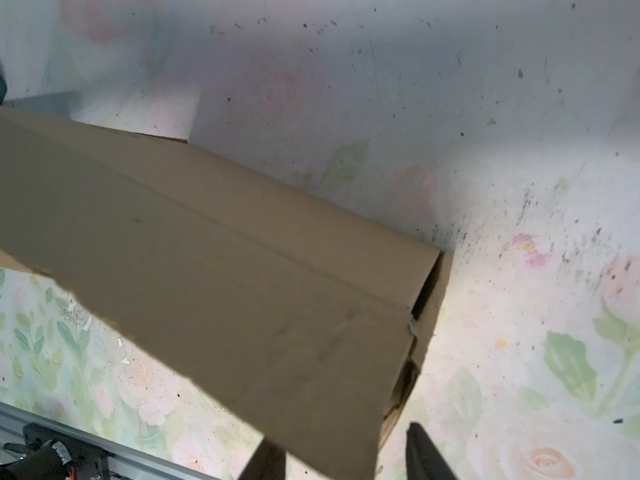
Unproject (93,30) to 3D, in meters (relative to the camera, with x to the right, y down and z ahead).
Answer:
(-0.258, -0.222, 0.390)

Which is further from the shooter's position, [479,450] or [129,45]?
[129,45]

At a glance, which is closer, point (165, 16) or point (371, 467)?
point (371, 467)

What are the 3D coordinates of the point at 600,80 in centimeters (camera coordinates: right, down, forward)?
(18.3, -9.7, 19.5)

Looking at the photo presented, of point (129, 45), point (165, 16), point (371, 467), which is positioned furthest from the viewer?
point (129, 45)

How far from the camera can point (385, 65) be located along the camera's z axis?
0.252 meters

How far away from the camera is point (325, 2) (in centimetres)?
27.1

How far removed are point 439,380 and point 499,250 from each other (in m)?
0.112

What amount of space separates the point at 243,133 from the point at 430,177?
18.4 centimetres

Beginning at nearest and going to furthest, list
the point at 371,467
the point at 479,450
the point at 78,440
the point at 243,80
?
1. the point at 371,467
2. the point at 479,450
3. the point at 243,80
4. the point at 78,440

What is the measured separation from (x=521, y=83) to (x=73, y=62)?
0.489 metres

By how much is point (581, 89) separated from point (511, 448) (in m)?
0.252

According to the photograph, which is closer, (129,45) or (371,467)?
(371,467)

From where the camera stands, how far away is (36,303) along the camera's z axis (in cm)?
49.2

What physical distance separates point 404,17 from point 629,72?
15.4cm

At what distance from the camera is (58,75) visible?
0.424 m

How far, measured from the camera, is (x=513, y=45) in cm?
21.5

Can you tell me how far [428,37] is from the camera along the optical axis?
238 mm

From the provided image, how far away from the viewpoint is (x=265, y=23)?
29.5 centimetres

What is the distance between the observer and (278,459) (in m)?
0.077

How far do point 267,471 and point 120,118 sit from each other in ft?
1.382

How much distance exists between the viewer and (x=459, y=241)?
0.235 m

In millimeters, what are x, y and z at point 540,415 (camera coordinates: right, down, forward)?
(170, 127, 216)
